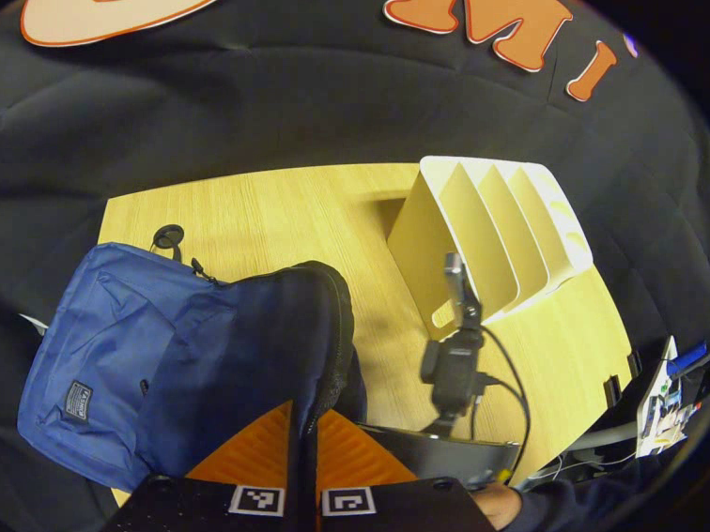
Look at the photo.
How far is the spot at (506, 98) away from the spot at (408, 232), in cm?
A straight line from the spot at (506, 98) to the spot at (408, 232) would be 40.1 cm long.
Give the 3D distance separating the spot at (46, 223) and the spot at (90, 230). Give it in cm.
Straight-line distance, the spot at (46, 223) to the spot at (90, 230): 11.0 cm.
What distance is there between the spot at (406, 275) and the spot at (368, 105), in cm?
The estimated distance from the spot at (368, 105) to the spot at (406, 275) is 33.1 cm.
